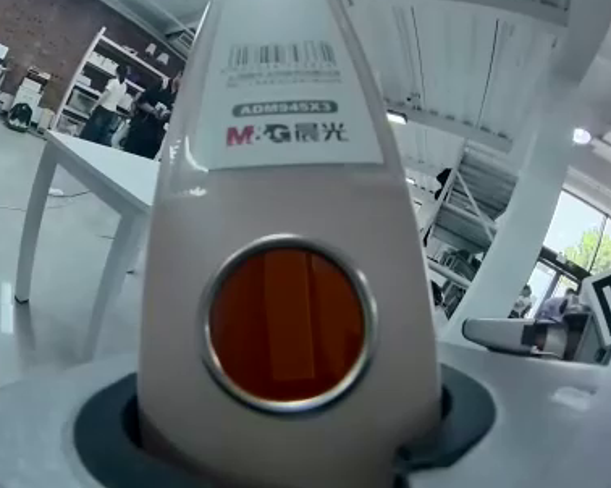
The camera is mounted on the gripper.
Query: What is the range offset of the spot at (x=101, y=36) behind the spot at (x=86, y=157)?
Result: 1.72m
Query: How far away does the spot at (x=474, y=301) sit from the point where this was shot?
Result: 1.38m
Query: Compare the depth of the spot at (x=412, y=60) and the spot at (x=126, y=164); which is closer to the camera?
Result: the spot at (x=126, y=164)
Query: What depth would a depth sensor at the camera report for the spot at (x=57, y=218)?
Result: 1.36m
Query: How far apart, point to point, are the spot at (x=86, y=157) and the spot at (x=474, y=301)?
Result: 2.03m
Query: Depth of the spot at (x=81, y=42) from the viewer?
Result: 2.29m
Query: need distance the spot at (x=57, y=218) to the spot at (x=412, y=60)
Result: 3.79m
